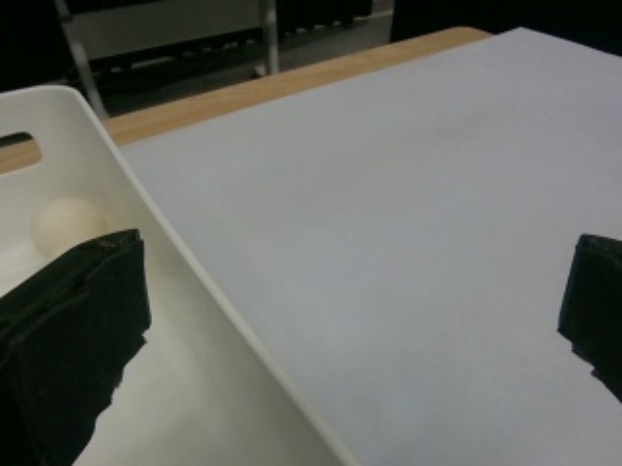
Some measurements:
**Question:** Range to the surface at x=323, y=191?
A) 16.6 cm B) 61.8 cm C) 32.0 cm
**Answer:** C

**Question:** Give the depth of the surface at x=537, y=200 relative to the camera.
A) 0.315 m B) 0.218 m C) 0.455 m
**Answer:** A

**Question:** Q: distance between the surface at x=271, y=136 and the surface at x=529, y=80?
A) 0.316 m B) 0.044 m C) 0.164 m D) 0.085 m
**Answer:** A

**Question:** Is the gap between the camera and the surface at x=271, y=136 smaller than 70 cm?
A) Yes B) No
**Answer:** A

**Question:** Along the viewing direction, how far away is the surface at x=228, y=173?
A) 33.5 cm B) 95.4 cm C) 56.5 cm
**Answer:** A

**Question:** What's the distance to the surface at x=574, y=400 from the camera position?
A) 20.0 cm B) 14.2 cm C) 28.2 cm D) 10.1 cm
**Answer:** A

